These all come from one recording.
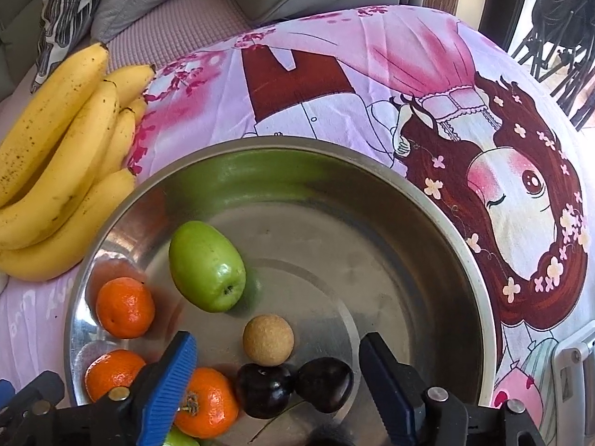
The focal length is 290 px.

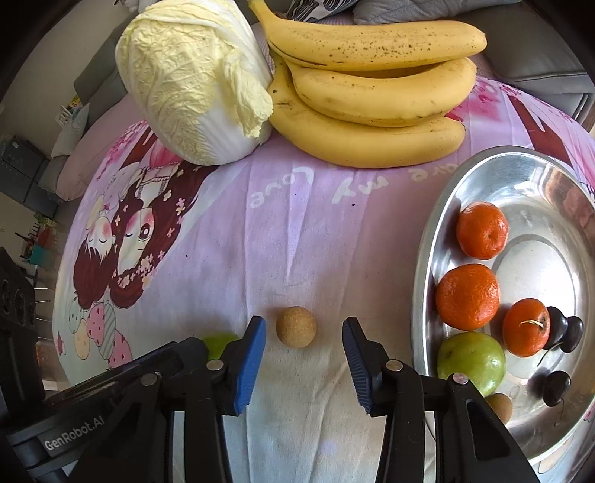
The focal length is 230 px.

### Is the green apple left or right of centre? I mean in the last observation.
Right.

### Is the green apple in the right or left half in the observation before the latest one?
Left.

